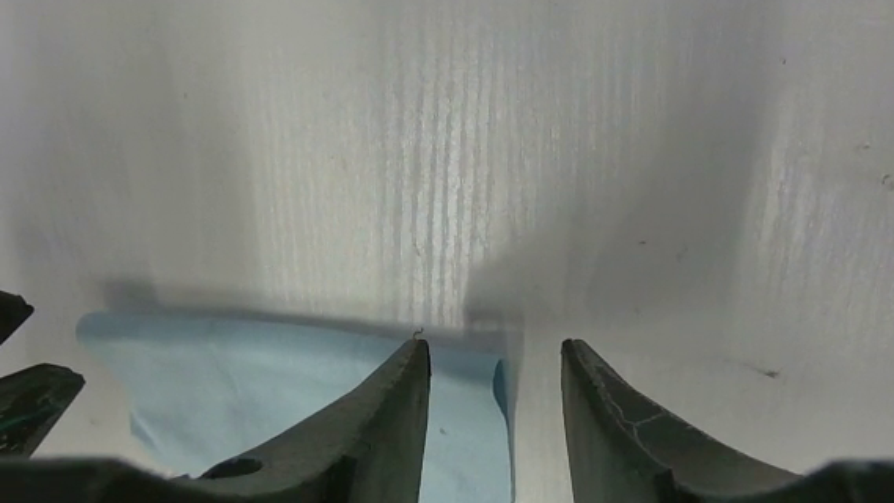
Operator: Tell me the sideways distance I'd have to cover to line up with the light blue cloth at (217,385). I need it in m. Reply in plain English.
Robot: 0.091 m to the left, roughly.
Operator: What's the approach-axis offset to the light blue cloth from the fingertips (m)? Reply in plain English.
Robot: That'd be 0.018 m.
